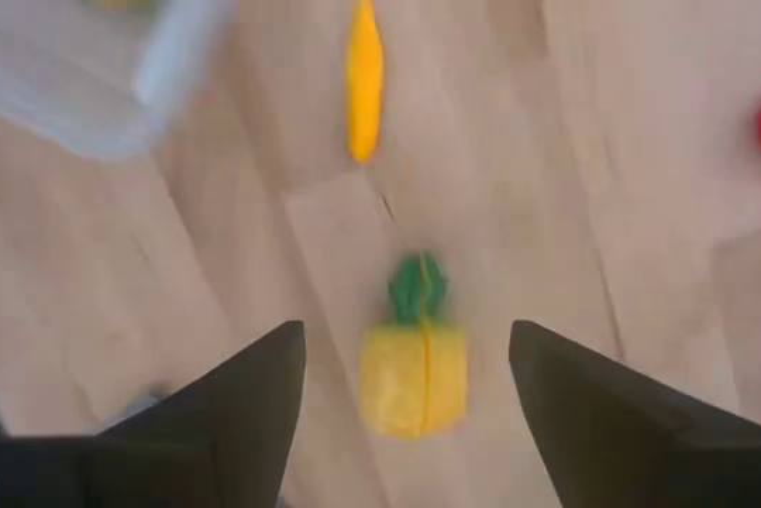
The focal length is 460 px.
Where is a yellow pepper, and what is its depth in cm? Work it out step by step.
Position in the image: (367, 51)
Endpoints: (347, 81), (382, 81)
Size in the image = 382 - 347 = 35 px
Actual size: about 1.5 cm
Depth = focal length * actual size / size in the image = 460 * 1.5 / 35 = 19.7 cm
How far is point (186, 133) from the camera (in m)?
0.21
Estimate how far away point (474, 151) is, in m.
0.20
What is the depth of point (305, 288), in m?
0.22
